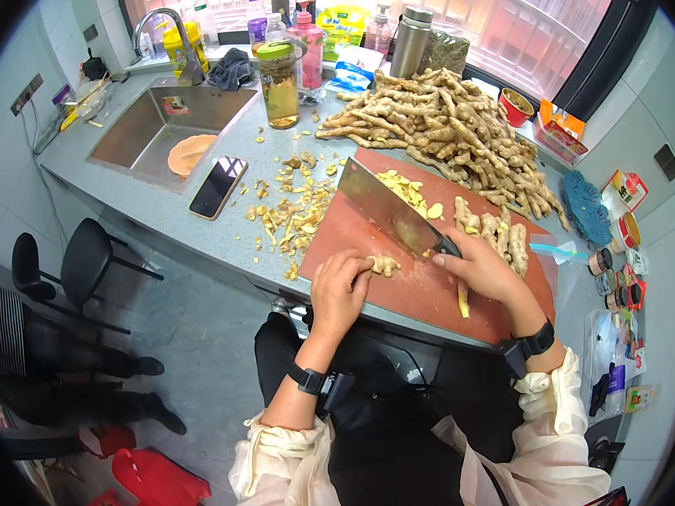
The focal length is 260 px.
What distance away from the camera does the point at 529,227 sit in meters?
0.464

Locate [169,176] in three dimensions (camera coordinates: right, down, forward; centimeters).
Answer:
(-59.3, -26.2, 74.2)

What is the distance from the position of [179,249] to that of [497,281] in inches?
54.77

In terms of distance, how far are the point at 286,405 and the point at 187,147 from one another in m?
0.881

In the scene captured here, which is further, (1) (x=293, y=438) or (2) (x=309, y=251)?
(2) (x=309, y=251)

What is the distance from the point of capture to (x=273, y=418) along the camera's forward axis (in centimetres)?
31.1

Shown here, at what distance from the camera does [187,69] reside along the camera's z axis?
522 mm

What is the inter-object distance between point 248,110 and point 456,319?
0.676 m

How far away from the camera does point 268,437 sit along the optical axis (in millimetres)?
279

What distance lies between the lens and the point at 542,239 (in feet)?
1.510

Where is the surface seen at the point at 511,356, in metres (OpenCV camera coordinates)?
(0.228, 0.139, 0.264)

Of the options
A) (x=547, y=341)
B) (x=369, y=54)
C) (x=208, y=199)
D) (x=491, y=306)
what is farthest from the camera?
(x=369, y=54)

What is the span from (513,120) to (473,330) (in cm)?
57.2

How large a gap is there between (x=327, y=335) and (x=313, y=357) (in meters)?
0.038

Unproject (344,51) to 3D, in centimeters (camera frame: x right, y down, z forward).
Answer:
(1.5, -57.8, 57.7)

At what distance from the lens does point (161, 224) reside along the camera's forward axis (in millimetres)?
451

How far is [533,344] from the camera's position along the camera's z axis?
0.262 meters

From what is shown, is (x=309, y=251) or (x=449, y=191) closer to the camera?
(x=309, y=251)

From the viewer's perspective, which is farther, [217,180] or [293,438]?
[217,180]

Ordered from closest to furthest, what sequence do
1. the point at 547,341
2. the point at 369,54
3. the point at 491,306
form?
the point at 547,341 → the point at 491,306 → the point at 369,54

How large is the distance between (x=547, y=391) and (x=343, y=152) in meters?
0.592

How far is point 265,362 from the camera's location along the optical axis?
622 millimetres

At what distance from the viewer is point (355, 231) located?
44.7cm
